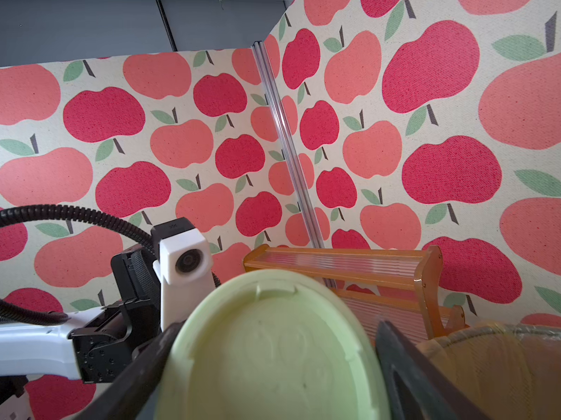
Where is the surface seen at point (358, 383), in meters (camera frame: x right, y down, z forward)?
(0.026, 0.055, 0.082)

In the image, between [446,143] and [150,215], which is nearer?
[446,143]

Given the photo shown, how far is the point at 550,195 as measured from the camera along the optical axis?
1.279 feet

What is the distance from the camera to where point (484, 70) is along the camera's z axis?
1.340 feet

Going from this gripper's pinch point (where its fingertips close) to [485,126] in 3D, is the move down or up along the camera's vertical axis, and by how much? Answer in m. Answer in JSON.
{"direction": "up", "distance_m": 0.192}

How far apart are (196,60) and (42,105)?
1.427 ft

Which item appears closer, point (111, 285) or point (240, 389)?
point (240, 389)

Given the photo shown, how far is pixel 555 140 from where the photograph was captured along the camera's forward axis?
367 mm

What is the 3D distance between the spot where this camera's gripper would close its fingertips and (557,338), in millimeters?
328

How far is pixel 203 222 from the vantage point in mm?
773

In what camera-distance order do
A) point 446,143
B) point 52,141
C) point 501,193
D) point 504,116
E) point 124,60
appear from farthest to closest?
point 124,60
point 52,141
point 446,143
point 501,193
point 504,116

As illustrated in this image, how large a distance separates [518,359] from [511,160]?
31.4 centimetres

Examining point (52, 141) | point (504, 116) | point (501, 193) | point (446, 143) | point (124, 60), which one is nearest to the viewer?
point (504, 116)

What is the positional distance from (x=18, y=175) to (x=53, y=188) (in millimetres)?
69

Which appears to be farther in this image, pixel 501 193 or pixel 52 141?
pixel 52 141

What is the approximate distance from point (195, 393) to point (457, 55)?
599mm

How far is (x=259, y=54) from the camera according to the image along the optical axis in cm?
86.7

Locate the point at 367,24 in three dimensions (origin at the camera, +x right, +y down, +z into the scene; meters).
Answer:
(0.207, -0.412, 0.549)

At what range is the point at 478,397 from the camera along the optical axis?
0.28m

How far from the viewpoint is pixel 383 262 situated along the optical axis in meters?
0.44

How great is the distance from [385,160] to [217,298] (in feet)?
2.06

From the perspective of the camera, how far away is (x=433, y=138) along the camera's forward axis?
509 mm

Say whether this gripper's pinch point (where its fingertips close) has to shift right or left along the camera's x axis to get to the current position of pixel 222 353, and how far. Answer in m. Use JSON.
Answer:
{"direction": "left", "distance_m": 0.020}

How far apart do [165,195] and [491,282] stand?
2.768ft

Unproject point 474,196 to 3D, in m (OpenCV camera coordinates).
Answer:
(0.391, -0.027, 0.479)

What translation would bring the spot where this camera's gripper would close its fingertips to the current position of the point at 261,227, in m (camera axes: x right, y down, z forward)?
(-0.071, 0.011, 0.777)

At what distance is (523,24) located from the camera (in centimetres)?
35.7
